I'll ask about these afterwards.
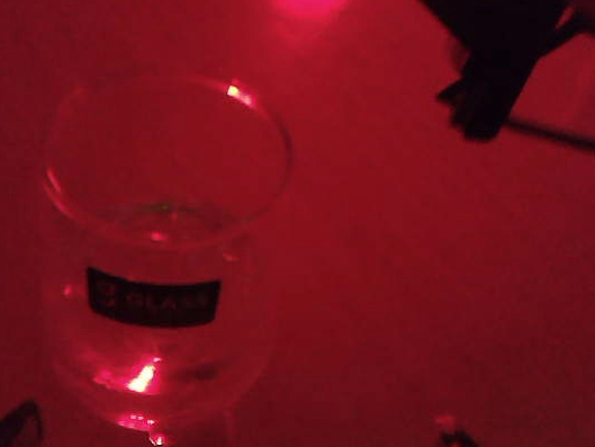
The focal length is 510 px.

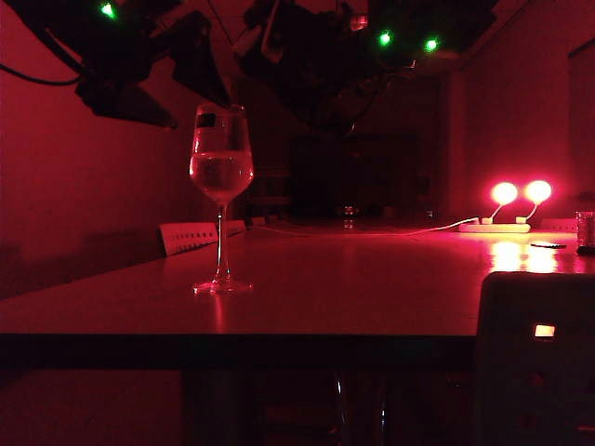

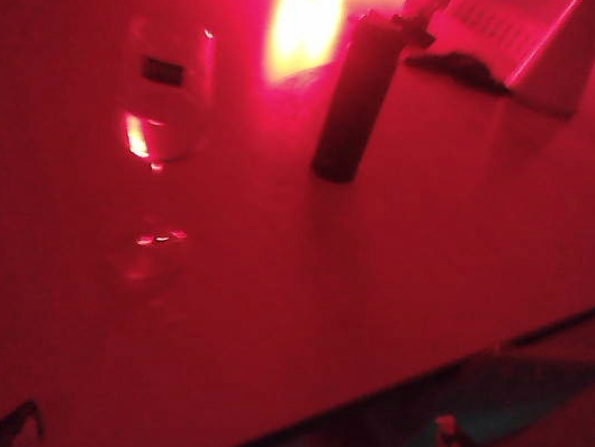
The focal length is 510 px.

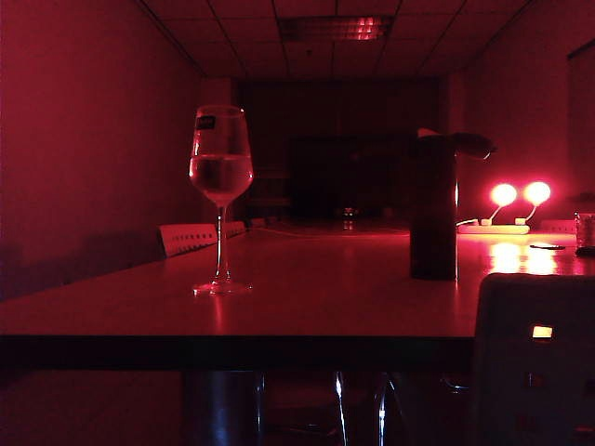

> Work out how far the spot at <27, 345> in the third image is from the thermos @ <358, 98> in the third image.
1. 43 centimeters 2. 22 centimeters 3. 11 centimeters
1. 43 centimeters
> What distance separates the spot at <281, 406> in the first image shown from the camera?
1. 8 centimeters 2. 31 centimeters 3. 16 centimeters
2. 31 centimeters
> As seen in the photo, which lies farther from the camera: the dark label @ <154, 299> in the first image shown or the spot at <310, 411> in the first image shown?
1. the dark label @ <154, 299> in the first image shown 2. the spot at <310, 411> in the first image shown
2. the spot at <310, 411> in the first image shown
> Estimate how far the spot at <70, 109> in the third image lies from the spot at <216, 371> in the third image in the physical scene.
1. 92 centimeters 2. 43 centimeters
2. 43 centimeters
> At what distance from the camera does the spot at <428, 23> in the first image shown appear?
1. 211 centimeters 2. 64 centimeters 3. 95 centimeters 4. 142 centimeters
2. 64 centimeters
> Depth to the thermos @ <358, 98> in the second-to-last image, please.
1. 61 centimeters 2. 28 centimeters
1. 61 centimeters
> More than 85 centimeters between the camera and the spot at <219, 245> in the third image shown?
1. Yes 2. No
2. No
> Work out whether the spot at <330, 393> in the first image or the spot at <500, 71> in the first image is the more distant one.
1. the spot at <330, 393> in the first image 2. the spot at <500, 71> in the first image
1. the spot at <330, 393> in the first image
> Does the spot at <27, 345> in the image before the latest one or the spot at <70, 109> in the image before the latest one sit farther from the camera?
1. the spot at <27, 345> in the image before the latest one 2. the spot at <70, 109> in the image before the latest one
2. the spot at <70, 109> in the image before the latest one
